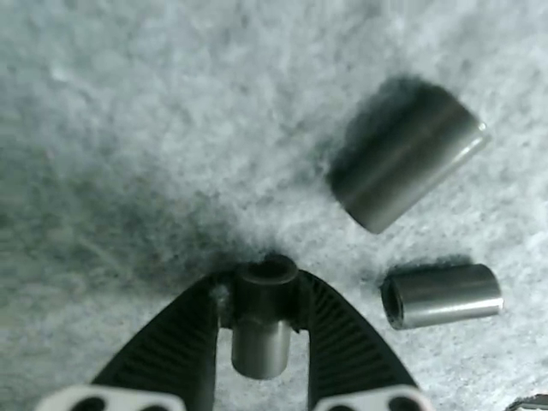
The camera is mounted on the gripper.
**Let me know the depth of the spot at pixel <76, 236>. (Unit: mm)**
~100 millimetres.

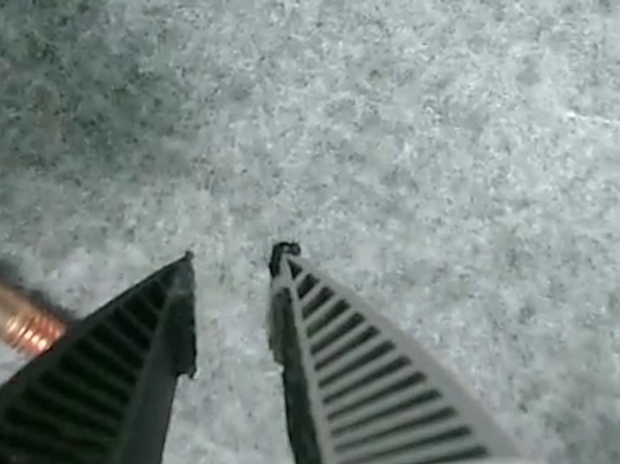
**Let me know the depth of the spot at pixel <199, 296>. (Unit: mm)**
~156 millimetres.

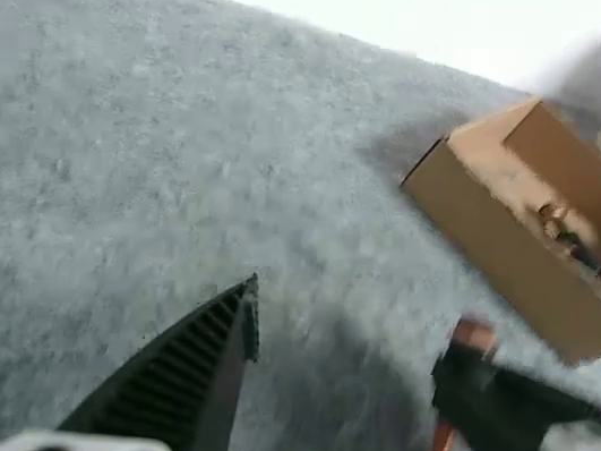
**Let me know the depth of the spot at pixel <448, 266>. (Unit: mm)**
~315 millimetres.

